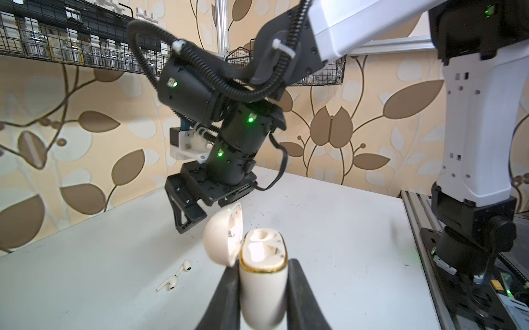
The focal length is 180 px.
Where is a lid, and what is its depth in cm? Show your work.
Pixel: (223, 230)
Opposite edges: (204, 234), (242, 234)
Apparent size = 242 − 204 = 38 px
True size ≈ 1.9 cm
Depth = focal length × true size / apparent size = 180 × 1.9 / 38 = 9.0 cm
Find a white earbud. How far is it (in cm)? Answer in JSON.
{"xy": [171, 280], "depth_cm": 30.2}
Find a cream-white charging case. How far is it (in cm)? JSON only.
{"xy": [259, 250], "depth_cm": 8.1}
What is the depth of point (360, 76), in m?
0.595
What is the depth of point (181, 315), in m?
0.261
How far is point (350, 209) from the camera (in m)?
0.510
